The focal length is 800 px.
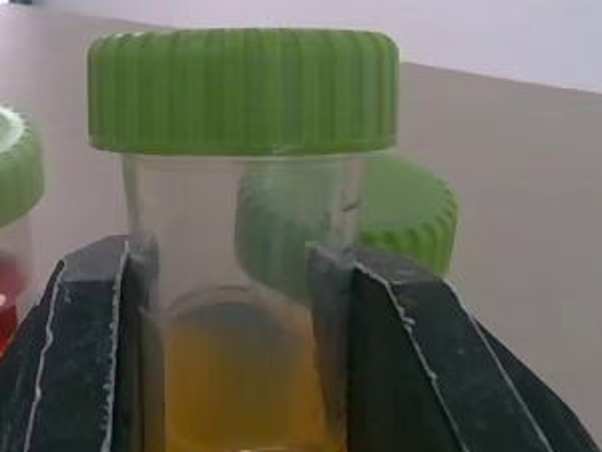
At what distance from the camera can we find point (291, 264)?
85 mm

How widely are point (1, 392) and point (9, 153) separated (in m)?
0.074

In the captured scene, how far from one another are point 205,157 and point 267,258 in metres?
0.013

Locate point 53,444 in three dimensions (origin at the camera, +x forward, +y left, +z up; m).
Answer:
(0.059, 0.019, -0.017)

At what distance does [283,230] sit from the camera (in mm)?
83

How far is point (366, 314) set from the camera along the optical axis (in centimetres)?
8.9

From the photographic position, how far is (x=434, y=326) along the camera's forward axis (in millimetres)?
78

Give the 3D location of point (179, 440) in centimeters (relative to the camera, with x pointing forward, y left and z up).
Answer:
(8.8, 1.3, -2.3)

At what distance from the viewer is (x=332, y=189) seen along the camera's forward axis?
8.4 centimetres

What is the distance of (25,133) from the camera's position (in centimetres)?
13.5

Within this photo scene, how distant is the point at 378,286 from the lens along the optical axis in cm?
8.7

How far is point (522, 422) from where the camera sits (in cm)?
6.8

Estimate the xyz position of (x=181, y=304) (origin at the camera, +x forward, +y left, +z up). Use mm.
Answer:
(86, 13, -8)

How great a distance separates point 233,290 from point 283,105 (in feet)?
0.067

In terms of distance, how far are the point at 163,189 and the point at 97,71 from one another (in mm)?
15

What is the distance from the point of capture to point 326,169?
83 millimetres

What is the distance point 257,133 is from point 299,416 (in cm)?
3.2
